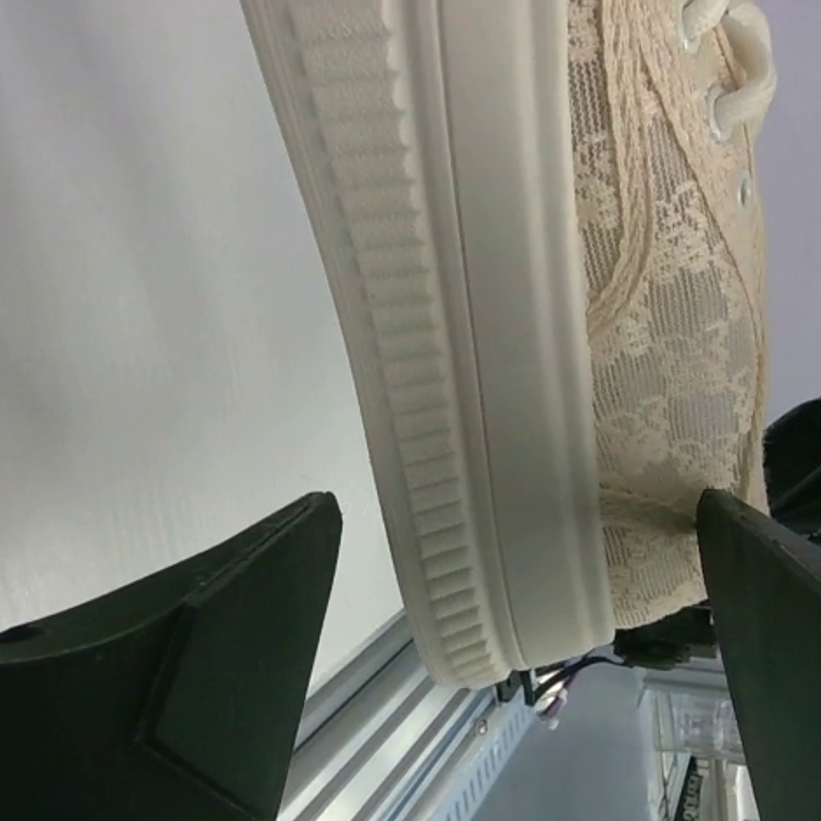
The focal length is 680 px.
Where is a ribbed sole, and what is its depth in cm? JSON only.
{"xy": [453, 266], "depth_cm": 10.8}
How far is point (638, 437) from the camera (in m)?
0.132
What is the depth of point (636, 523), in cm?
14.0
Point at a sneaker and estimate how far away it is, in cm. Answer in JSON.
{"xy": [526, 170], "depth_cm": 10.1}
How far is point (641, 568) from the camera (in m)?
0.145
